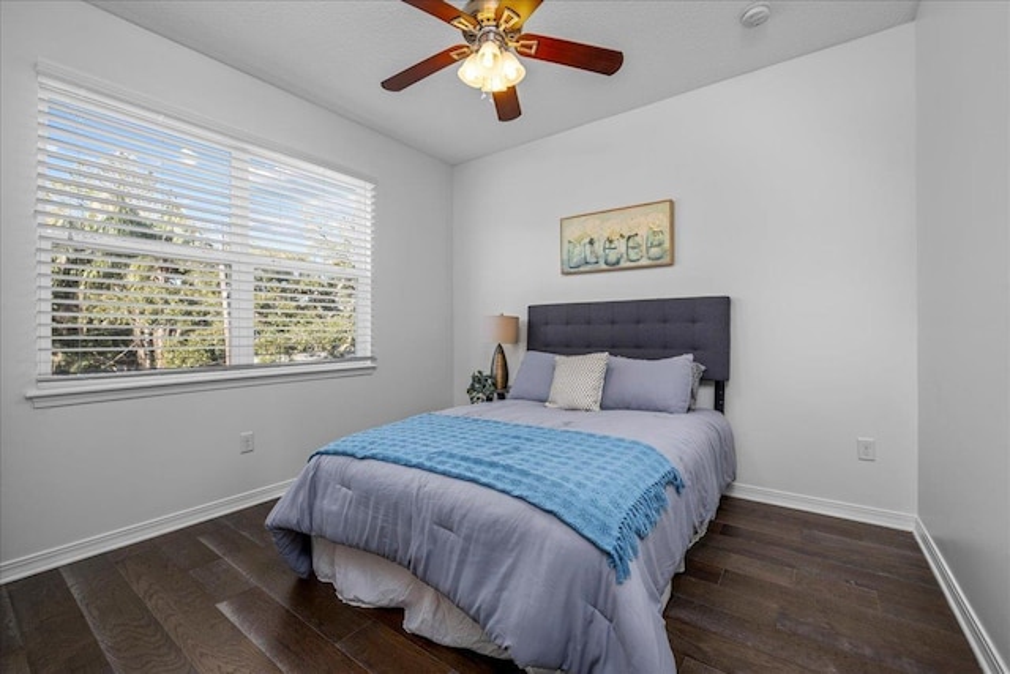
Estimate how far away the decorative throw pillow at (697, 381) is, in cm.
282.4
